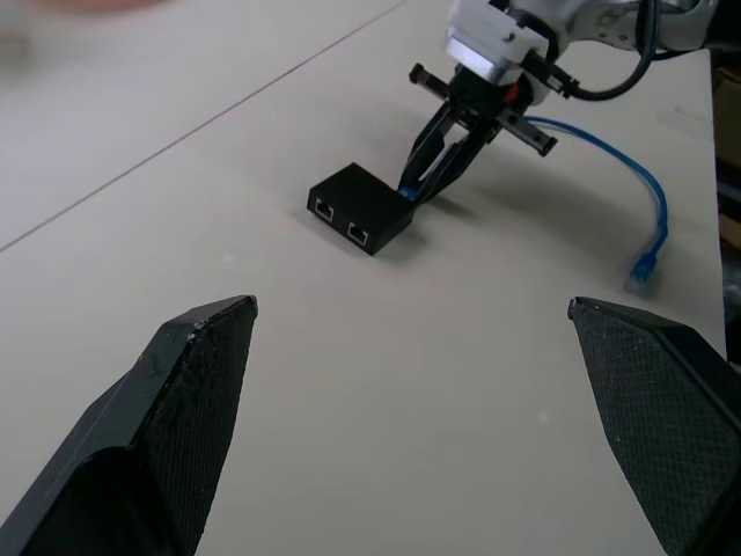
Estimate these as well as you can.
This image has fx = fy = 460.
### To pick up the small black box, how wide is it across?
Roughly 57 mm.

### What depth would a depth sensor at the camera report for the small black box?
Roughly 290 mm.

